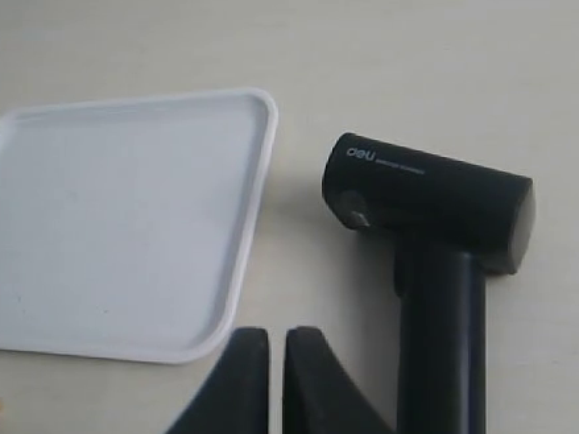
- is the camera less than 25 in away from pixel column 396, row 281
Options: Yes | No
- Yes
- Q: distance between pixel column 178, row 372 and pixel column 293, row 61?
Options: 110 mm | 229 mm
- 229 mm
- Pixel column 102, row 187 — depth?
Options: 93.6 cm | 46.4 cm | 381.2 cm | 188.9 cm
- 46.4 cm
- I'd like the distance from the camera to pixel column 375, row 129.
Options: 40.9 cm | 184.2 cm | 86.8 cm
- 40.9 cm
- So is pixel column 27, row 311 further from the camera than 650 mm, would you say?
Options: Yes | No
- No
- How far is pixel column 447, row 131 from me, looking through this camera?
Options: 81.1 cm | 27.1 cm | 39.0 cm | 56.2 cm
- 39.0 cm
